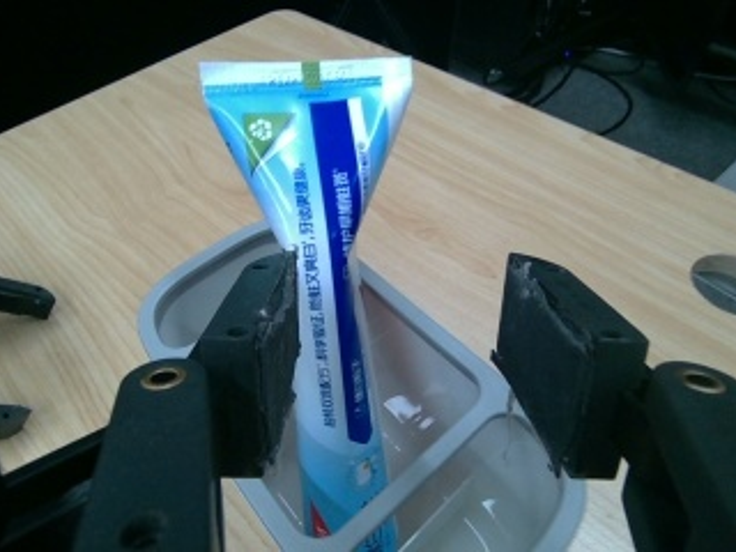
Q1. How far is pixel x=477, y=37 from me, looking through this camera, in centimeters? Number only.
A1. 149.8

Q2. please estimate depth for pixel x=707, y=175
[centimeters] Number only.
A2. 133.0

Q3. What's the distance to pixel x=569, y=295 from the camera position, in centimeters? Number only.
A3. 8.4

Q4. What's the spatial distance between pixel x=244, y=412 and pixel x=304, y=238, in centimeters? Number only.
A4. 6.7

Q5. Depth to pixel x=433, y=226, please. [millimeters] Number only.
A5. 353

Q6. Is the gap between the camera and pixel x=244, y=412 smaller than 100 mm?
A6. yes

